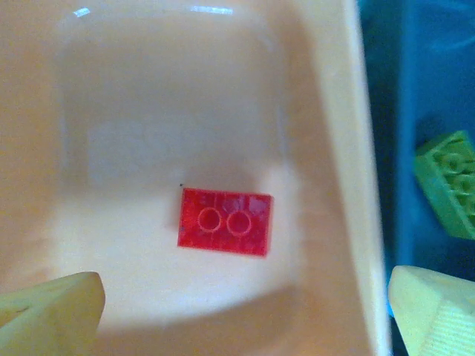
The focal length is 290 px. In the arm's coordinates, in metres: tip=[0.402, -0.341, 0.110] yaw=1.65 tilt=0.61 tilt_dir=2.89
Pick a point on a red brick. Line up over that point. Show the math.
Red brick: pixel (225, 221)
Spot straight below the gripper: (215, 252)
Error right in the image ≈ 0.003 m
Error up in the image ≈ 0.019 m
Image right, in the arm's axes = (cos(yaw), sin(yaw)) = (cos(1.65), sin(1.65)) = (-0.079, 0.997)
Image up, in the arm's axes = (-sin(yaw), cos(yaw)) = (-0.997, -0.079)
Move = error right × image right + error up × image up = 0.003 × (-0.079, 0.997) + 0.019 × (-0.997, -0.079) = (-0.019, 0.001) m
New position = tip + move = (0.402, -0.341) + (-0.019, 0.001) = (0.383, -0.340) m
Distance to move = √((-0.019)² + 0.001²) = 0.019 m
Already lined up (within 0.02 m)? 0.019 < 0.02, so yes
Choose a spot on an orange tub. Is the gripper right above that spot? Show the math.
Orange tub: pixel (326, 148)
Spot straight below the gripper: (215, 252)
Error right in the image ≈ 0.052 m
Error up in the image ≈ 0.055 m
Image right, in the arm's axes = (cos(yaw), sin(yaw)) = (cos(1.65), sin(1.65)) = (-0.079, 0.997)
Image up, in the arm's axes = (-sin(yaw), cos(yaw)) = (-0.997, -0.079)
Move = error right × image right + error up × image up = 0.052 × (-0.079, 0.997) + 0.055 × (-0.997, -0.079) = (-0.059, 0.047) m
New position = tip + move = (0.402, -0.341) + (-0.059, 0.047) = (0.343, -0.294) m
Distance to move = √((-0.059)² + 0.047²) = 0.075 m
Lined up (within 0.02 m)? 0.075 ≥ 0.02, so no
